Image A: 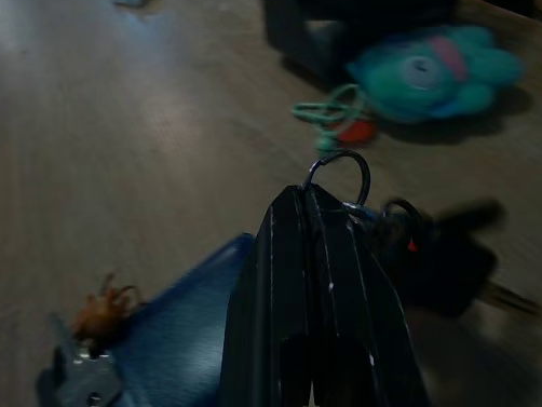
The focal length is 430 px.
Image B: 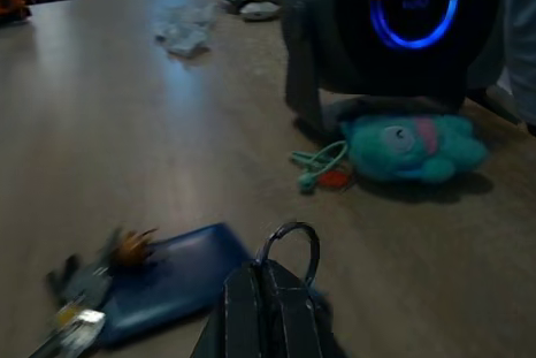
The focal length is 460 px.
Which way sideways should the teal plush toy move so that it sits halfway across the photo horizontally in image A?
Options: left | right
left
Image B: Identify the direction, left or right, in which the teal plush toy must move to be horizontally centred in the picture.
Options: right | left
left
